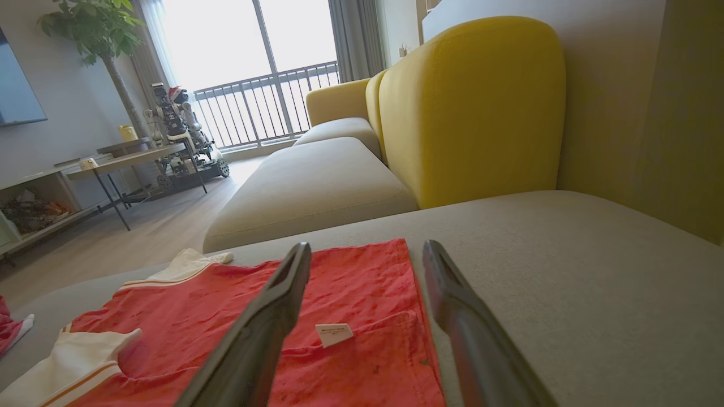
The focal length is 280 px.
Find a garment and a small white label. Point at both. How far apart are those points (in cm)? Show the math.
Garment: at (375, 369), depth ≈ 21.6 cm
Small white label: at (335, 332), depth ≈ 24.0 cm
Difference in the image plane ≈ 3.8 cm
Depth difference = 24.0 - 21.6 = 2.4 cm
Distance = sqrt(difference in the image plane^2 + depth difference^2) = sqrt(3.8^2 + 2.4^2) = 4.5 cm
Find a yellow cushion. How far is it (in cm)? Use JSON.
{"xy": [473, 91], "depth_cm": 52.4}
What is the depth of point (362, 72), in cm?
297.8
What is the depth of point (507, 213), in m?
0.418
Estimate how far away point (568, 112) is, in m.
0.516
